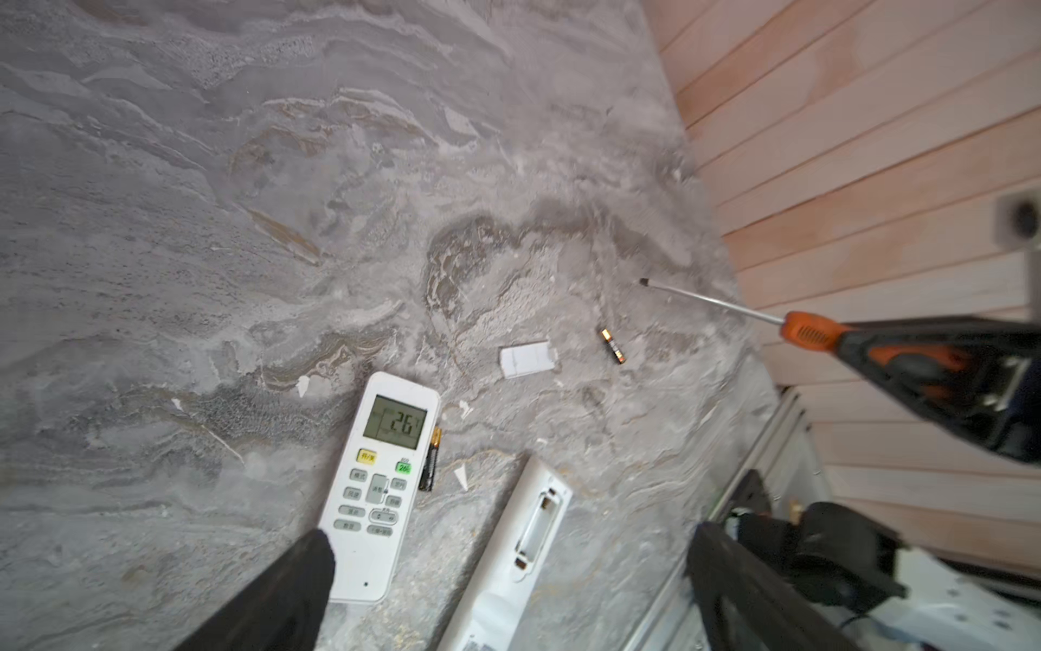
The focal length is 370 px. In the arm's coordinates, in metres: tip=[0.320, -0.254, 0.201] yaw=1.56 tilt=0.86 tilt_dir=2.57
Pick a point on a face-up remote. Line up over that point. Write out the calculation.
Face-up remote: pixel (379, 484)
Spot straight below the gripper: (362, 477)
Error right in the image ≈ 0.011 m
Error up in the image ≈ -0.005 m
Image right, in the arm's axes = (cos(yaw), sin(yaw)) = (cos(1.56), sin(1.56)) = (0.011, 1.000)
Image up, in the arm's axes = (-sin(yaw), cos(yaw)) = (-1.000, 0.011)
Move = error right × image right + error up × image up = 0.011 × (0.011, 1.000) + (-0.005) × (-1.000, 0.011) = (0.005, 0.011) m
Target = tip + move = (0.320, -0.254) + (0.005, 0.011) = (0.325, -0.243) m
Length of the move = √(0.005² + 0.011²) = 0.012 m
Already lined up (within 0.02 m)? 0.012 < 0.02, so yes
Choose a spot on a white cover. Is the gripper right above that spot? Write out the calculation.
White cover: pixel (527, 360)
Spot straight below the gripper: (362, 477)
Error right in the image ≈ 0.139 m
Error up in the image ≈ 0.086 m
Image right, in the arm's axes = (cos(yaw), sin(yaw)) = (cos(1.56), sin(1.56)) = (0.011, 1.000)
Image up, in the arm's axes = (-sin(yaw), cos(yaw)) = (-1.000, 0.011)
Move = error right × image right + error up × image up = 0.139 × (0.011, 1.000) + 0.086 × (-1.000, 0.011) = (-0.084, 0.140) m
Target = tip + move = (0.320, -0.254) + (-0.084, 0.140) = (0.236, -0.114) m
Length of the move = √((-0.084)² + 0.140²) = 0.163 m
Lined up (within 0.02 m)? 0.163 ≥ 0.02, so no
